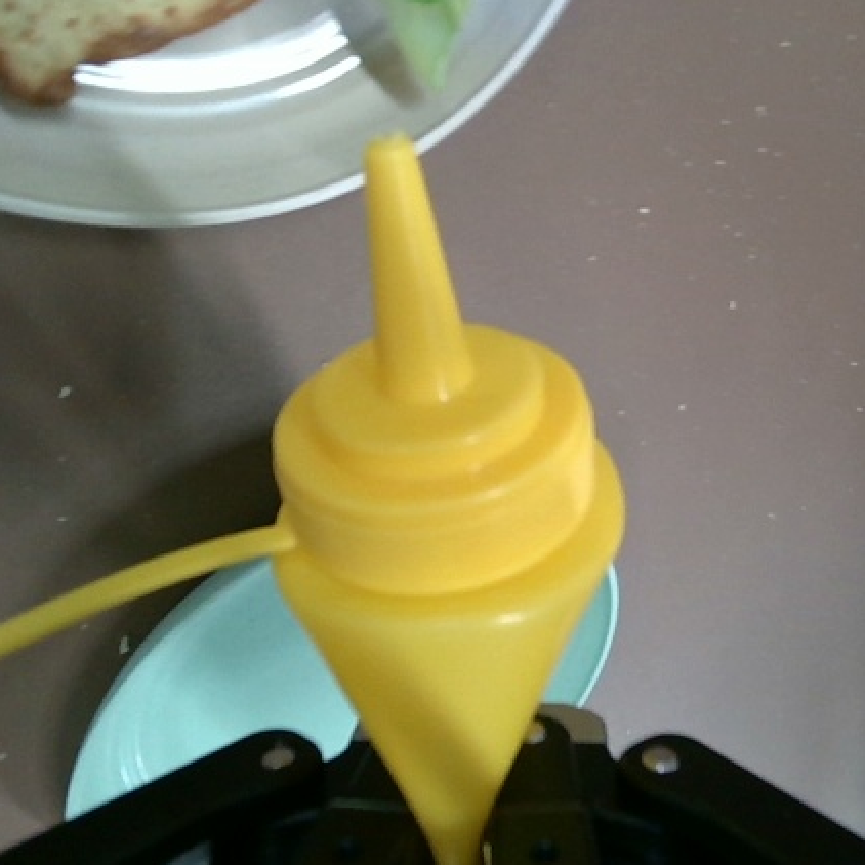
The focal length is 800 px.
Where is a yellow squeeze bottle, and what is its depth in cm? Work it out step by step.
Pixel: (451, 492)
Endpoints: (272, 454), (607, 567)
Apparent size = √((607 - 272)² + (567 - 454)²) = 354 px
Real size ≈ 4.3 cm
Depth = focal length · real size / apparent size = 800 · 4.3 / 354 = 9.7 cm
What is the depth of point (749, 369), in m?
0.345
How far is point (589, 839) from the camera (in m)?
0.089
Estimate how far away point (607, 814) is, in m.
0.106
